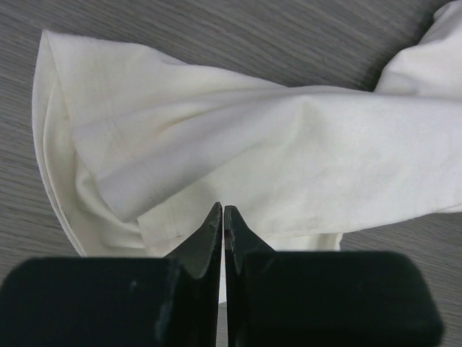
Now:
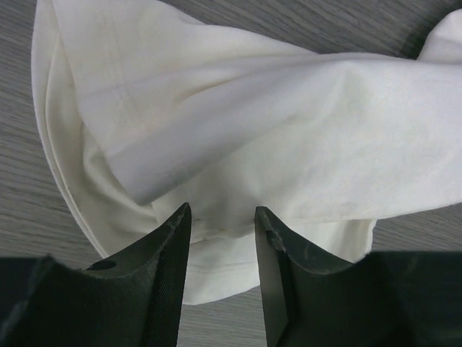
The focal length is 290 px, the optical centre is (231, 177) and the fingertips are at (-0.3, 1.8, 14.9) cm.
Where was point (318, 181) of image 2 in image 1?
[287, 198]
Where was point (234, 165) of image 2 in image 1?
[210, 185]
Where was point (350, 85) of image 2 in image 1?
[309, 115]
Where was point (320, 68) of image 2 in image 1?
[281, 101]
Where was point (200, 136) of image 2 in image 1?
[177, 161]
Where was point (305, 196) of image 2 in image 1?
[275, 212]
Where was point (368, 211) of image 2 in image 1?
[333, 225]
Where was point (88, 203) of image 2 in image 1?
[79, 220]
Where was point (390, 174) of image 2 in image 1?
[350, 192]
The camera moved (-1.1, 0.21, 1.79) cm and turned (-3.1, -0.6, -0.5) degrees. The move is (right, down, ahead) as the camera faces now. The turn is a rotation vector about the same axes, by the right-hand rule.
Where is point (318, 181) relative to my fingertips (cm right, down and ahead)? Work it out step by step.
Match in image 1: (287, 198)
Lens distortion: small
With the camera's turn undone = (287, 198) rotated by (3.1, 0.6, 0.5) degrees = (290, 183)
Disparity in x = 290 − 318 = -28 px
Pixels from centre = 290 − 231 = 59 px
Depth = (focal length × move right − pixels from centre × move ahead) / disparity = (290 × (-1.1) − 59 × 1.79) / (-28) = (-319 − 105.61) / (-28) = -424.61 / (-28) = 15.2 cm
Right of the camera = (x − centre x) × depth / focal length = (318 − 231) × 15.2 / 290 = 4.6 cm
Down from the camera = (y − centre y) × depth / focal length = (181 − 177) × 15.2 / 290 = 0.2 cm
From the fingertips = (right, down, depth) − fingertips = (4.6, 0.2, 15.2) − (-0.3, 1.8, 14.9) = (4.9, -1.6, 0.3) cm
Between the fingers? maybe
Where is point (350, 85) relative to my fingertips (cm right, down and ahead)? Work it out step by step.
Match in image 1: (309, 115)
Lens distortion: small
With the camera's turn undone = (309, 115) rotated by (3.1, 0.6, 0.5) degrees = (314, 99)
Disparity in x = 314 − 350 = -36 px
Pixels from centre = 314 − 231 = 83 px
Depth = (focal length × move right − pixels from centre × move ahead) / disparity = (290 × (-1.1) − 83 × 1.79) / (-36) = (-319 − 148.57) / (-36) = -467.57 / (-36) = 13.0 cm
Right of the camera = (x − centre x) × depth / focal length = (350 − 231) × 13.0 / 290 = 5.3 cm
Down from the camera = (y − centre y) × depth / focal length = (85 − 177) × 13.0 / 290 = -4.1 cm
From the fingertips = (right, down, depth) − fingertips = (5.3, -4.1, 13.0) − (-0.3, 1.8, 14.9) = (5.6, -5.9, -1.9) cm
Between the fingers? no
